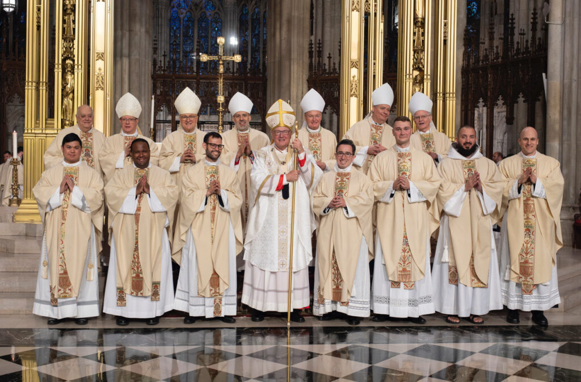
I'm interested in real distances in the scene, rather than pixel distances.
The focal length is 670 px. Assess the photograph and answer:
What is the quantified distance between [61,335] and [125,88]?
11.0 m

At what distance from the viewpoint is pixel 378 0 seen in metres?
9.90

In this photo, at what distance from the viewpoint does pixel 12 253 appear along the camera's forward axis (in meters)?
7.68

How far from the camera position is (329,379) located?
4746 millimetres

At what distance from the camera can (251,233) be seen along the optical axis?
262 inches

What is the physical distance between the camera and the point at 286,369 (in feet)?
16.3

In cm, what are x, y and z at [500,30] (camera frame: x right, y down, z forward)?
(580, -441, 1841)

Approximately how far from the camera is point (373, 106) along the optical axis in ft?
25.2

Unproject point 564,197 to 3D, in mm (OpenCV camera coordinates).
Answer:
(4688, 107, 11406)

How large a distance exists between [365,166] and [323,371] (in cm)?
320

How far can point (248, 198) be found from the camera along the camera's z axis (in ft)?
24.8

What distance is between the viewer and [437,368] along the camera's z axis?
5.05 metres

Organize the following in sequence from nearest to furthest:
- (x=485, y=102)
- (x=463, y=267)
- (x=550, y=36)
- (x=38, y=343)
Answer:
(x=38, y=343), (x=463, y=267), (x=550, y=36), (x=485, y=102)

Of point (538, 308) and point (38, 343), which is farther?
point (538, 308)

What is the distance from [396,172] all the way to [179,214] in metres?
2.24

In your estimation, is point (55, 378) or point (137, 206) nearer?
point (55, 378)

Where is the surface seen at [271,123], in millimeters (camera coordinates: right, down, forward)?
(-191, -680, 6723)

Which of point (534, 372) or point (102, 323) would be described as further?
point (102, 323)

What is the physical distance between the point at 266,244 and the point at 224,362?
1696 millimetres

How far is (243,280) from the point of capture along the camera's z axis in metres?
7.20

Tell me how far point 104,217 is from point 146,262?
4.25 feet

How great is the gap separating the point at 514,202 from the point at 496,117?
13.3 meters

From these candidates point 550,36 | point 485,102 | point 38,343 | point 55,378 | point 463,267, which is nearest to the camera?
point 55,378
